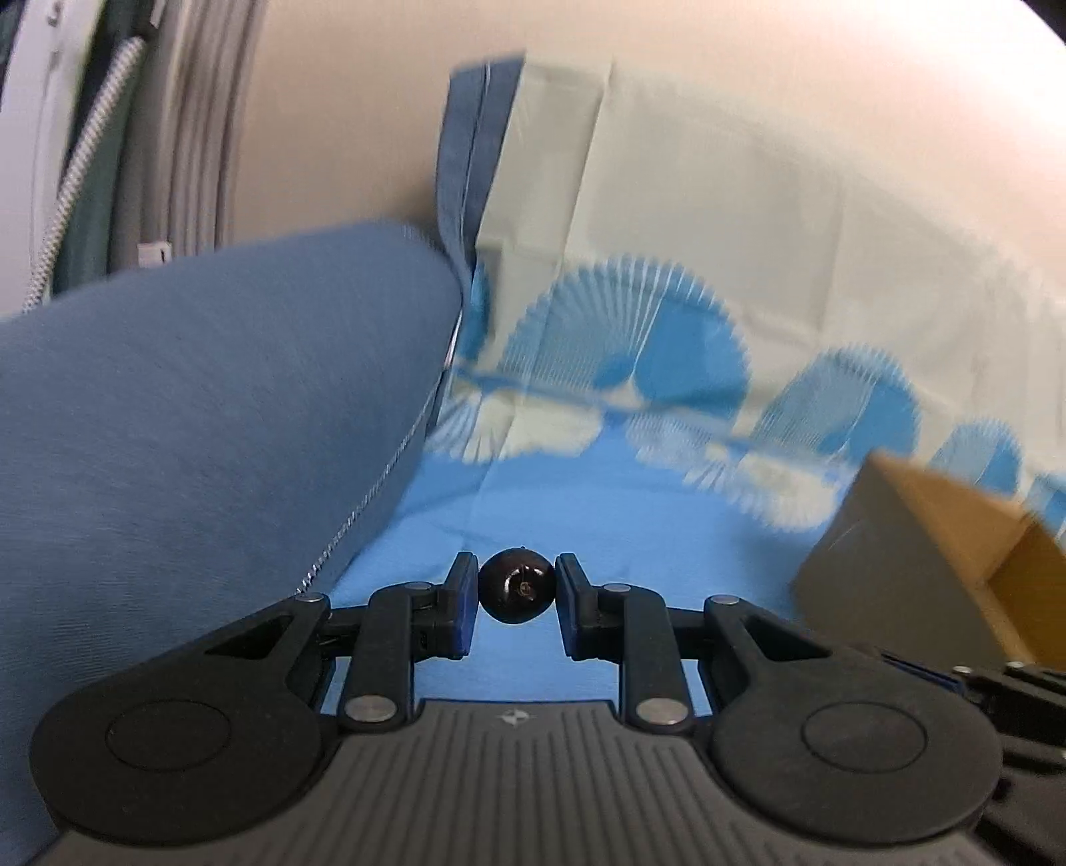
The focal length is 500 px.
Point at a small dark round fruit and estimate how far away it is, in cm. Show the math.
Position in the image: (516, 590)
Edge pixels: (517, 547), (517, 624)
Apparent size = 624 - 547 = 77 px
Real size ~ 2.2 cm
Depth = focal length * real size / apparent size = 500 * 2.2 / 77 = 14.3 cm
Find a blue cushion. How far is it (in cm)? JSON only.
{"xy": [200, 427], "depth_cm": 14.5}
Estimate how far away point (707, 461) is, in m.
0.499
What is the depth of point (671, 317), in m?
0.499
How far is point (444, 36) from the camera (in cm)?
53.8
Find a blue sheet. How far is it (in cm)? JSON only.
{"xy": [572, 520], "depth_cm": 37.4}
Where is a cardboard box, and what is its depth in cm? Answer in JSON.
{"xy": [899, 560], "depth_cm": 23.4}
